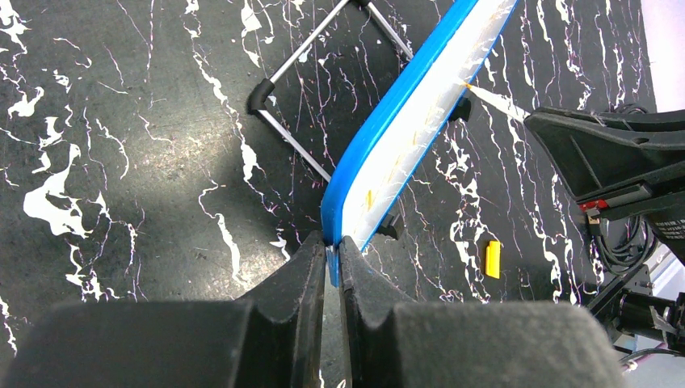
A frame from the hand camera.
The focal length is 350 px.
Let me know the depth of point [511, 227]. (in centimetres) Just the number.
Answer: 42.0
Estimate the real-world distance between point [217, 311] and point [430, 244]. (in centimetres) Just the number.
Answer: 34.5
Which is closer: point [53, 147], point [217, 311]?
Answer: point [217, 311]
Taking point [239, 209] as the reference, how far behind it is point [502, 204] in depth, in centimetres? Just the number.
Answer: 14.5
